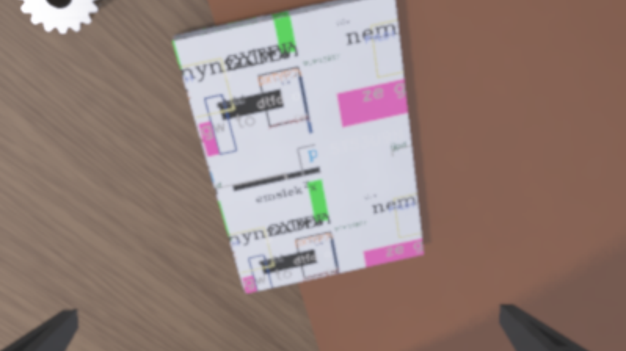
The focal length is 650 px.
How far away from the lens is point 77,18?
1.014 feet

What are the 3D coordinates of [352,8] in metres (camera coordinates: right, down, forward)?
(0.020, -0.087, 0.338)

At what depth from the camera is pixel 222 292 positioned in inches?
16.95

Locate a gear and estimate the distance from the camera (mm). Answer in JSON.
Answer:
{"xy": [55, 2], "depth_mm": 313}

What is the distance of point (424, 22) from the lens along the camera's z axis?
0.358 m

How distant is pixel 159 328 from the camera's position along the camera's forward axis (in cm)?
43.8

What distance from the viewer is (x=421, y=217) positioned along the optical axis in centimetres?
42.1

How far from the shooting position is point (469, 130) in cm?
39.5

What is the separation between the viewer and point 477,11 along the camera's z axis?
1.177 feet

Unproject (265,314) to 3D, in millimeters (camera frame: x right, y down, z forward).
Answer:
(-32, 94, 445)

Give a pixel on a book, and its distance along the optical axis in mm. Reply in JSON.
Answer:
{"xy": [306, 138], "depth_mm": 371}

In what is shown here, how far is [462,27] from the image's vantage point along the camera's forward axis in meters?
0.362
